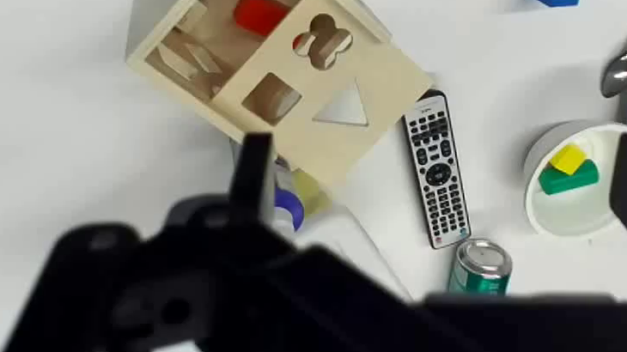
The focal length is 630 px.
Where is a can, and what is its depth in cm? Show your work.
Position in the image: (482, 267)
Edges: (452, 263), (511, 270)
Size in the image = √((511 - 452)² + (270 - 263)²) = 59 px
Actual size ≈ 6.8 cm
Distance = focal length × actual size / size in the image = 630 × 6.8 / 59 = 72.6 cm
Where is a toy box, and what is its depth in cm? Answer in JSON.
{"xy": [277, 51], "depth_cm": 46.9}
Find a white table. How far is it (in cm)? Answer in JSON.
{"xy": [10, 57], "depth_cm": 55.5}
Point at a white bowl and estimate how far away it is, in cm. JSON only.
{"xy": [572, 214], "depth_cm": 74.8}
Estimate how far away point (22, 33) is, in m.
0.549
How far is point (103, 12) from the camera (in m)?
0.558
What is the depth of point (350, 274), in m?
0.093
